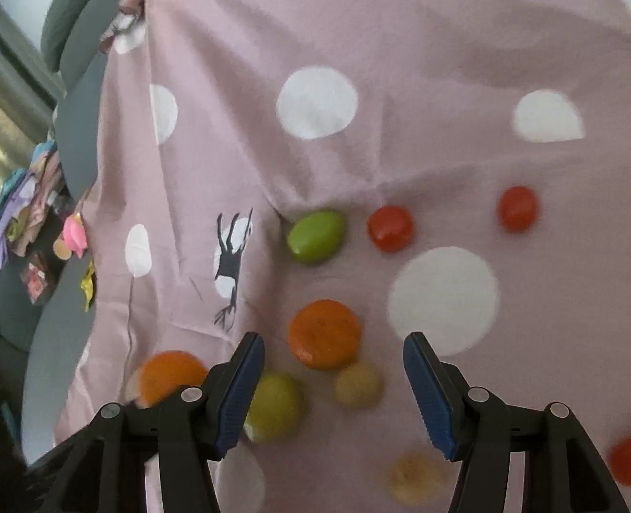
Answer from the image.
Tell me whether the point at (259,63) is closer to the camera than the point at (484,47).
Nope.

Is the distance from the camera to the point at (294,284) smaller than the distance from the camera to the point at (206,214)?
Yep.

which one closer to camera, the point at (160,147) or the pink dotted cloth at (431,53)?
The pink dotted cloth at (431,53).

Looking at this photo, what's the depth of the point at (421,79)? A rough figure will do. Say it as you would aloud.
Twenty centimetres.

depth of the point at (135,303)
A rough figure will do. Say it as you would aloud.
Thirty-two centimetres.

